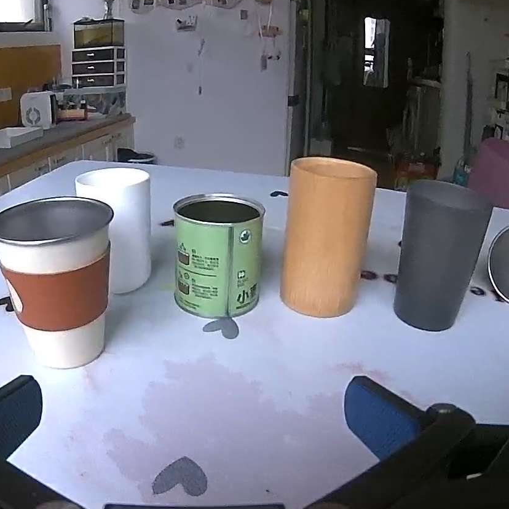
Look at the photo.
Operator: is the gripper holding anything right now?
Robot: no, its jaws are open and there's nothing between them.
Operator: Can you estimate how long the green tin near <220, 256> is? (Unit: millimetres) Just the number.
Robot: 106
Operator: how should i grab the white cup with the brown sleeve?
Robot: grip it gently around the brown sleeve and keep it upright so it doesn't tip or get squashed.
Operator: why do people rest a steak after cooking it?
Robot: resting lets the juices settle back into the meat so fewer run out when you slice it.
Operator: How wide do my fingers need to spread to hold the green tin near <220, 256>? (Unit: millimetres) Just the number.
Robot: 66
Operator: depth from camera for the green tin near <220, 256>
(Unit: millimetres) Just the number.
Robot: 340
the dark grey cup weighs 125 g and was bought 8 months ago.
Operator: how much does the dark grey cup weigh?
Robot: the dark grey cup weighs 125 g.
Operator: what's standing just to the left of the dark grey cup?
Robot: it's a tall, light brown cup that looks like wood or bamboo.
